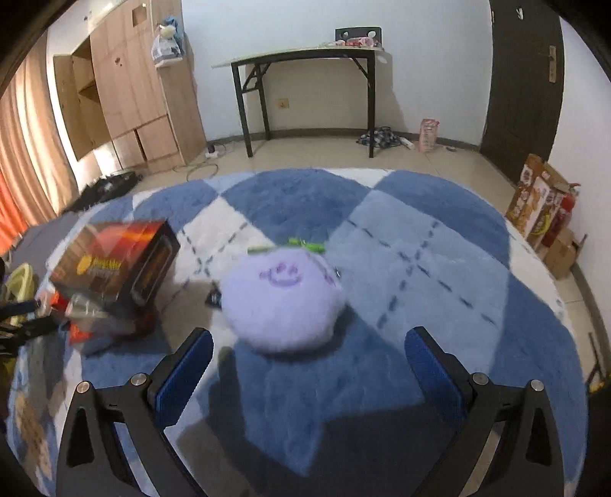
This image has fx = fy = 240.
Input: In this picture, how far from the camera is the surface at <241, 447>? Roughly is fine.
Output: 9 cm
Input: How far is the surface at <447, 163> from me, looking through this camera? Roughly is fine.
Output: 145 cm
Input: Which is closer to the camera if you compare the surface at <139, 378> and the surface at <332, 108>?
Output: The surface at <139, 378>
Input: What's the camera depth reading for the surface at <132, 185>? Roughly is fine.
Output: 158 cm
Input: What's the distance from my viewpoint to the surface at <283, 88>? Roughly is fine.
Output: 153 cm
